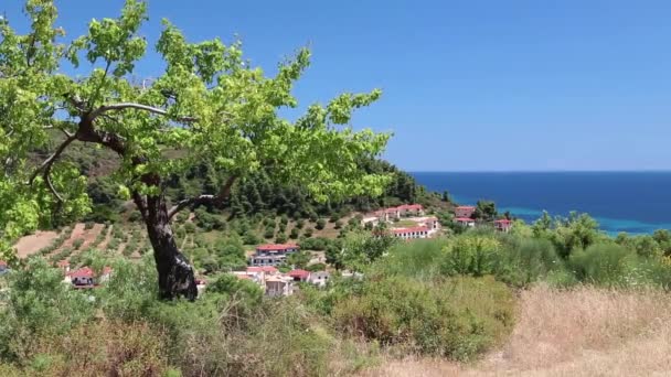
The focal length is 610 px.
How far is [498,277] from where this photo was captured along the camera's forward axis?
34.6 ft

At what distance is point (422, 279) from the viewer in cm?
952

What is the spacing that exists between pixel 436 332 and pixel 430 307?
0.35 m

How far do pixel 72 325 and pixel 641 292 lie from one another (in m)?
7.88

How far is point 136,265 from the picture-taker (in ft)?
26.0

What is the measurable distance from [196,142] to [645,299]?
6.88m

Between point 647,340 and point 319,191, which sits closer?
point 319,191

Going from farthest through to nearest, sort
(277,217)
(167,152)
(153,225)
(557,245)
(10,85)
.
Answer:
(277,217) → (557,245) → (153,225) → (167,152) → (10,85)

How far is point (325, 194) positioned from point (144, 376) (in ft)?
7.79

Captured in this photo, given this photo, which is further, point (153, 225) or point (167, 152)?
point (153, 225)

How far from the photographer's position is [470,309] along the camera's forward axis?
7785 millimetres

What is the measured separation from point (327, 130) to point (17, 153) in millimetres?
2791

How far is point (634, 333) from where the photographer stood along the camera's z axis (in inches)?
297

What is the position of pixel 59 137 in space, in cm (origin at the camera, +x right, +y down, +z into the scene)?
(-299, -56, 656)

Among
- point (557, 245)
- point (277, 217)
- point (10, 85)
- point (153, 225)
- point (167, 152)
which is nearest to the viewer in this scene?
point (10, 85)

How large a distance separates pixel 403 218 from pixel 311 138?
3424 cm

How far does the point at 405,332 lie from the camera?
7238 millimetres

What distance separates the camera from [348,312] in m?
7.50

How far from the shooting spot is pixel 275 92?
5.32 meters

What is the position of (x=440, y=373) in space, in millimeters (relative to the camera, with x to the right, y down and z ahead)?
(1088, 1908, 6250)

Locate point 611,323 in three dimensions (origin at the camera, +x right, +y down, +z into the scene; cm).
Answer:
(359, 176, 788)

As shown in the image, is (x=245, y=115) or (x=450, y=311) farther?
(x=450, y=311)

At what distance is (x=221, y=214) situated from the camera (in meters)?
47.6
